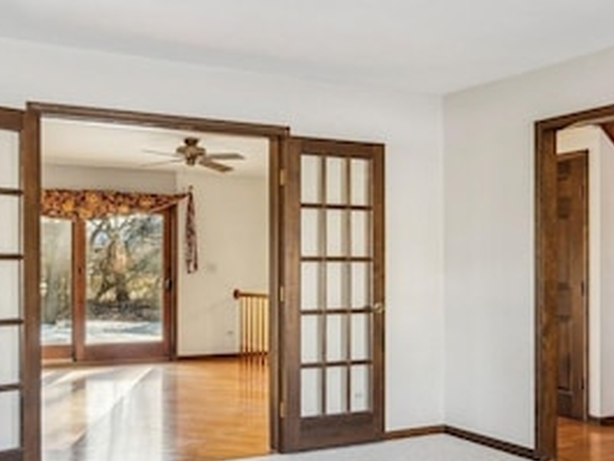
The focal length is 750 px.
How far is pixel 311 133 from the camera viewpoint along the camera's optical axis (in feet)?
17.0

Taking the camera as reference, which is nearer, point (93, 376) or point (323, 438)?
point (323, 438)

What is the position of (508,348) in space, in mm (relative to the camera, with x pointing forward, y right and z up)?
(5217, 1324, -798)

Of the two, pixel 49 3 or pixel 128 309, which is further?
pixel 128 309

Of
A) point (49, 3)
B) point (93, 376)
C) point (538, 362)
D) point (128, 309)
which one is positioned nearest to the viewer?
point (49, 3)

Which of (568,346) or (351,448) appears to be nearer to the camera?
(351,448)

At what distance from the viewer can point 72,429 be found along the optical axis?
5438 mm

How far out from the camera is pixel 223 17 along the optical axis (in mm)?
3841

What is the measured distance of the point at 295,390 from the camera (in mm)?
4974

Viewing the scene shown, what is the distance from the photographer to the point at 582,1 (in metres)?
3.80

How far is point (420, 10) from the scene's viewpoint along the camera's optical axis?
387 cm

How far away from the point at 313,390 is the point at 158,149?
13.3 ft

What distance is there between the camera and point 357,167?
212 inches

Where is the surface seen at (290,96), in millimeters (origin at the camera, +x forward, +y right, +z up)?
(5111, -129, 897)

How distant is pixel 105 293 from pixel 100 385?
220 centimetres

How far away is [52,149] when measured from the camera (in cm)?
819

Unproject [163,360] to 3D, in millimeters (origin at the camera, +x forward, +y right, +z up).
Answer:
(9575, -1883, -1685)

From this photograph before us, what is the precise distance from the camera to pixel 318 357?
203 inches

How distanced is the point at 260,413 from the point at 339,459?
1560mm

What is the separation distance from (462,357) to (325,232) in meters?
1.37

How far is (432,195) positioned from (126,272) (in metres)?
5.18

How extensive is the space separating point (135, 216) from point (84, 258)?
88cm

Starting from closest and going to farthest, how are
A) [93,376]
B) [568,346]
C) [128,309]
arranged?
[568,346] → [93,376] → [128,309]
